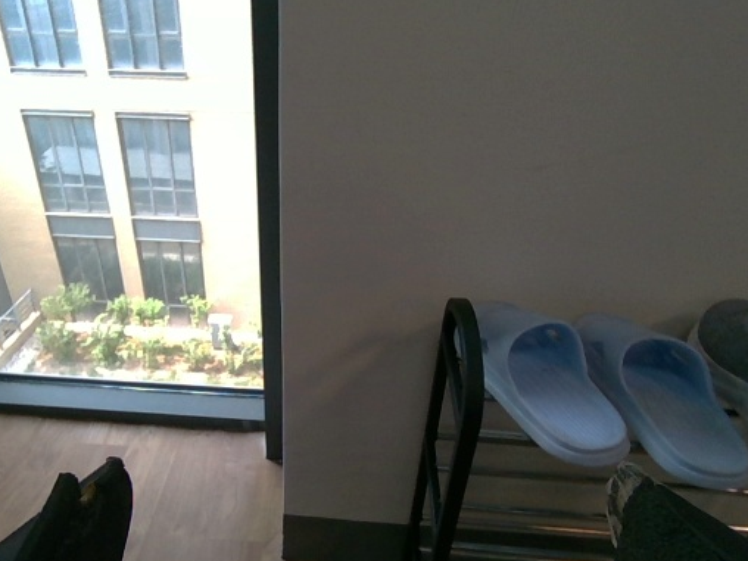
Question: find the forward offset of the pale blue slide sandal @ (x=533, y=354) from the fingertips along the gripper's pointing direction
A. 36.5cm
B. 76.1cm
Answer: A. 36.5cm

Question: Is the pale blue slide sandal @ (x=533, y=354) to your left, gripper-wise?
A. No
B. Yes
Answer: A. No

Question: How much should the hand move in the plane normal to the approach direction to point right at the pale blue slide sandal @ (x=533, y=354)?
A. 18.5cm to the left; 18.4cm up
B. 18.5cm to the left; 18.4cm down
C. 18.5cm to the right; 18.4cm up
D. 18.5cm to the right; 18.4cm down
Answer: D. 18.5cm to the right; 18.4cm down

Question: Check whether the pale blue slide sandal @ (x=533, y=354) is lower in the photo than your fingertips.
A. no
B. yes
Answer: A. no

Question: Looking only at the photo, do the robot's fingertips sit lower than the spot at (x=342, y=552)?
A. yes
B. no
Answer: B. no

